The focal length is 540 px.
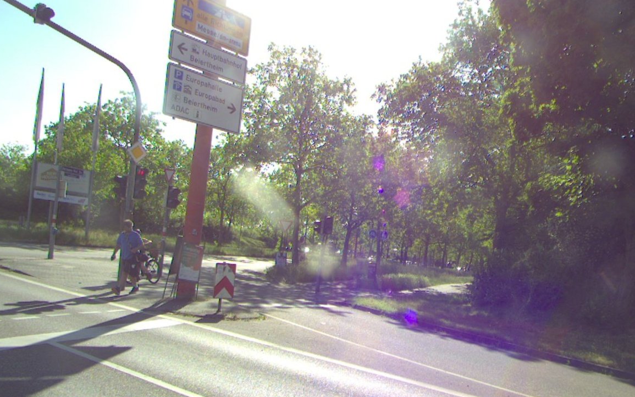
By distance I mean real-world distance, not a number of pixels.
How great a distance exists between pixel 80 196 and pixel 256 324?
99.8 feet

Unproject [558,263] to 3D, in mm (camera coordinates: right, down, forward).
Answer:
(6835, 1715, 14613)

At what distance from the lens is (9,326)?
808 cm

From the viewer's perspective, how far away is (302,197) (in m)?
39.2

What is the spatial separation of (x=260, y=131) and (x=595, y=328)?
2604 centimetres

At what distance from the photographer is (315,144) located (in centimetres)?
3756

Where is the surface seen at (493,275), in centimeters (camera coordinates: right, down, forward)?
(600, 249, 1776)

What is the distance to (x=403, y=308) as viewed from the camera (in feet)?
56.7

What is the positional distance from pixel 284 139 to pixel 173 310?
25253 mm

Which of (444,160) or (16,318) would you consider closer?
(16,318)

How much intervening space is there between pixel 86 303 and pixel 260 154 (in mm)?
22964

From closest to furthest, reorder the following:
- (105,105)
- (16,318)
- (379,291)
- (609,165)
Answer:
(16,318)
(609,165)
(379,291)
(105,105)

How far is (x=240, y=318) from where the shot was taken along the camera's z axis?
11.5m

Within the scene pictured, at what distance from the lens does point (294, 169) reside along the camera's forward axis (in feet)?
127

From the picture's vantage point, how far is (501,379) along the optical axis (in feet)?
26.5

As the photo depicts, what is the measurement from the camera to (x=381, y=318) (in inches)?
608

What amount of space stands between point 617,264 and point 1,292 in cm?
1524

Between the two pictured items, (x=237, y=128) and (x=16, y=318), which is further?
(x=237, y=128)

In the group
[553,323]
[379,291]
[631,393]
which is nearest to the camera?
[631,393]

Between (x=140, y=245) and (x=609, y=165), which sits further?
(x=140, y=245)

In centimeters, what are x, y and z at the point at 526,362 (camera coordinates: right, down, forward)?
(418, 313, 1021)

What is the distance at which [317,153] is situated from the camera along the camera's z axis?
119ft

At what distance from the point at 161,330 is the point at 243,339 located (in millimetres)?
1341
